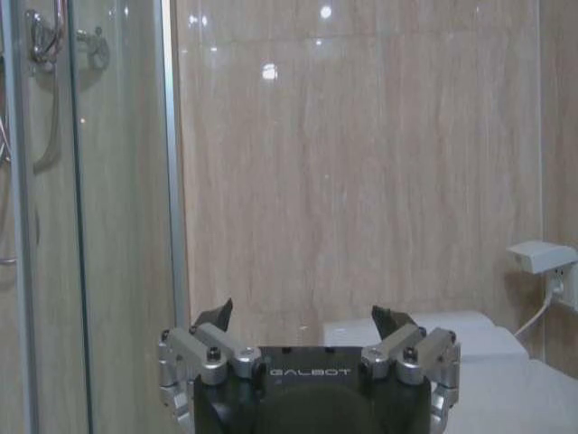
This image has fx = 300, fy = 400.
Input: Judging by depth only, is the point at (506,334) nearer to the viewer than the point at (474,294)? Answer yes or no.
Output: Yes
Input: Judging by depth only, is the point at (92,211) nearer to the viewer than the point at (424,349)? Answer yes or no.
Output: No
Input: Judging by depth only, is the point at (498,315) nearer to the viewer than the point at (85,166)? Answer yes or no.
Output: No
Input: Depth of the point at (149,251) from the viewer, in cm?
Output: 75 centimetres
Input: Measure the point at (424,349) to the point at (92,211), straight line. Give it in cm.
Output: 57 centimetres
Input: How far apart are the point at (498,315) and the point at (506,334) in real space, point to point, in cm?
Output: 30 centimetres
